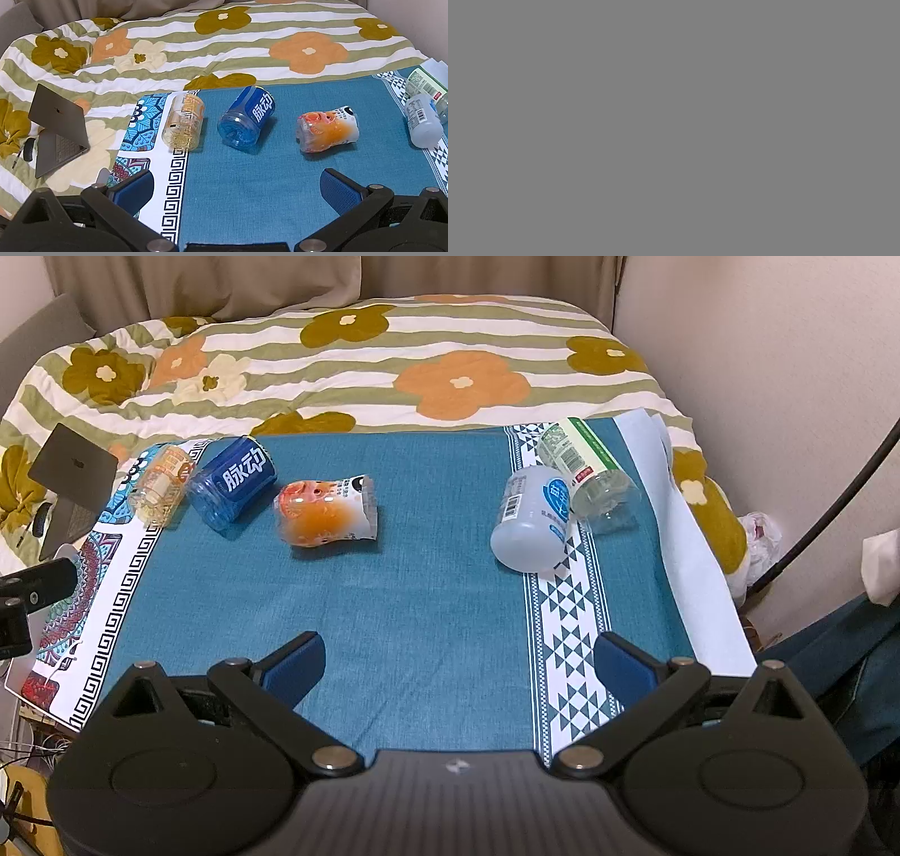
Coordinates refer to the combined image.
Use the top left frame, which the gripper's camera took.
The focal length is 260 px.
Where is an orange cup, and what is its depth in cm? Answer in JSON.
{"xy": [327, 128], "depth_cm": 34.3}
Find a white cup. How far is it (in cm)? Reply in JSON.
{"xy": [423, 120], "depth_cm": 32.5}
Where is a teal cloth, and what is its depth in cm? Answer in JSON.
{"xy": [242, 184], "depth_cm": 35.8}
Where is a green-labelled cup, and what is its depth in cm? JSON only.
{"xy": [429, 88], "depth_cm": 37.4}
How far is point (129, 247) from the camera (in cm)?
5.8
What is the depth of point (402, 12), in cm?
103.5
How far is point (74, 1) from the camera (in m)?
1.271
